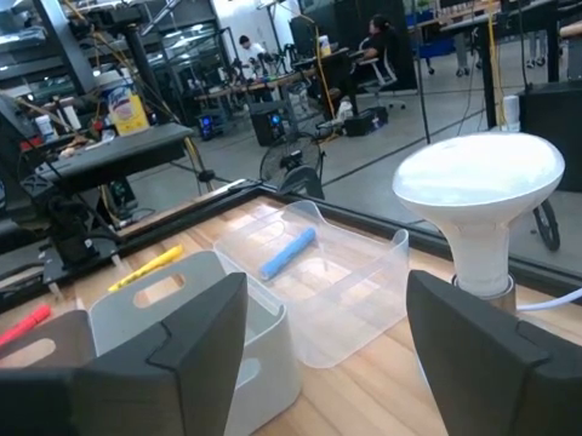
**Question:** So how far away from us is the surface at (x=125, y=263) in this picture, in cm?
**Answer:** 70.6

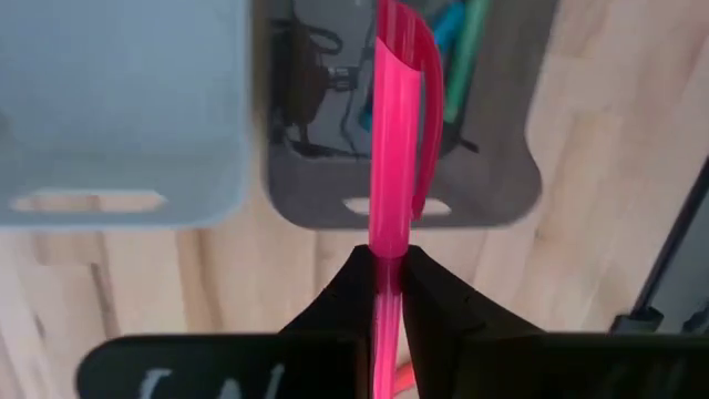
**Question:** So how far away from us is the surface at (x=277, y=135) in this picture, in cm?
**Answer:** 22.3

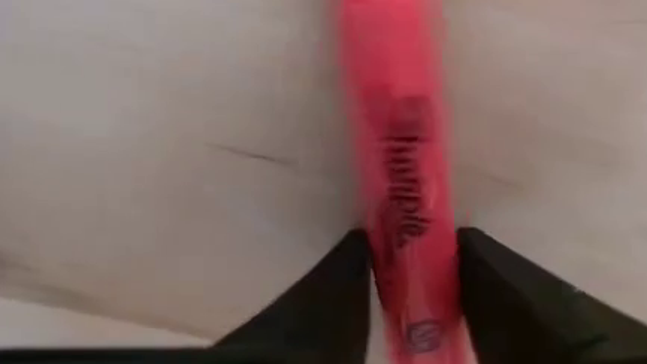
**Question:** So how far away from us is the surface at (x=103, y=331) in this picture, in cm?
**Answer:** 12.9

